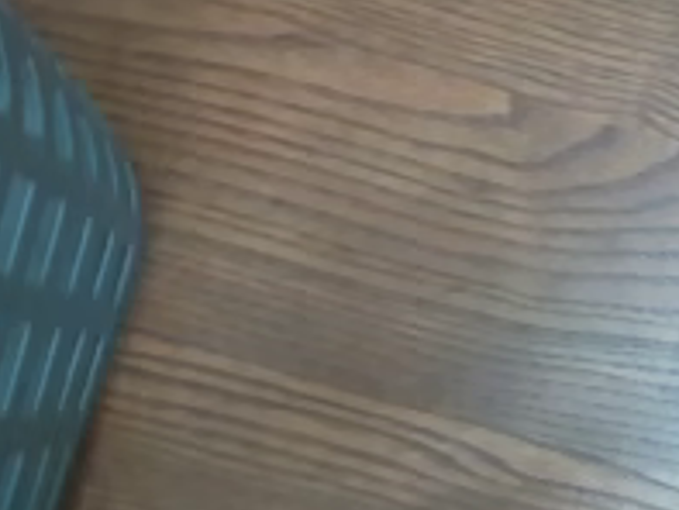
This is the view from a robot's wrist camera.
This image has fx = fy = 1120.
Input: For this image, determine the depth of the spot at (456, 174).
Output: 0.422 m
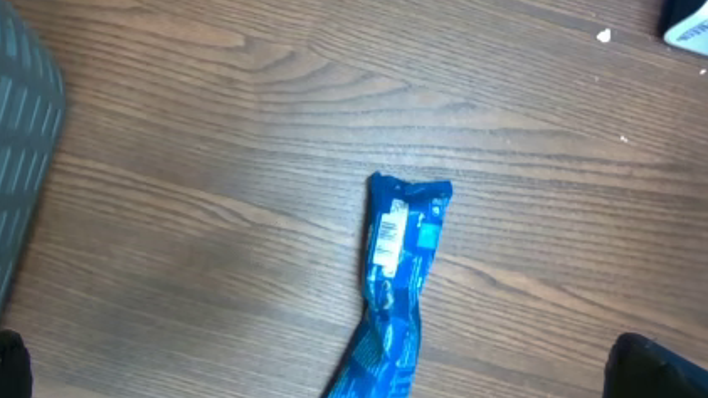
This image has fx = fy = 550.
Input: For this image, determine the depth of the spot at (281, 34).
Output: 0.410 m
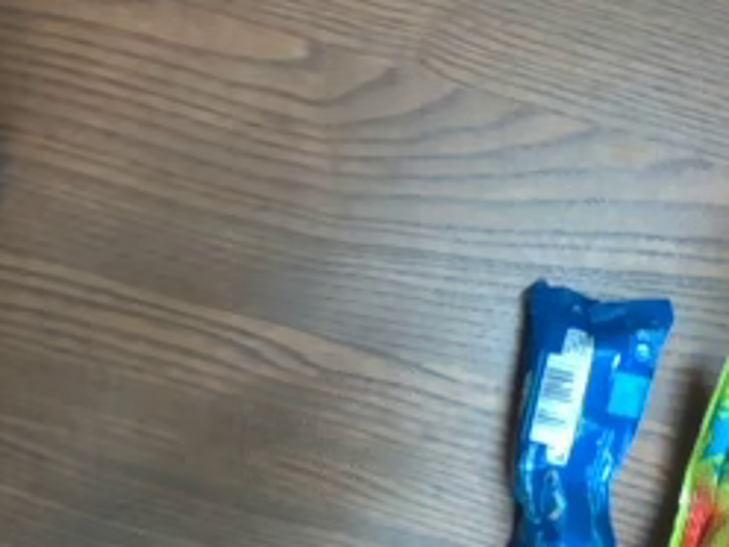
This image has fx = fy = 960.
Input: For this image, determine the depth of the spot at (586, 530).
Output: 0.373 m
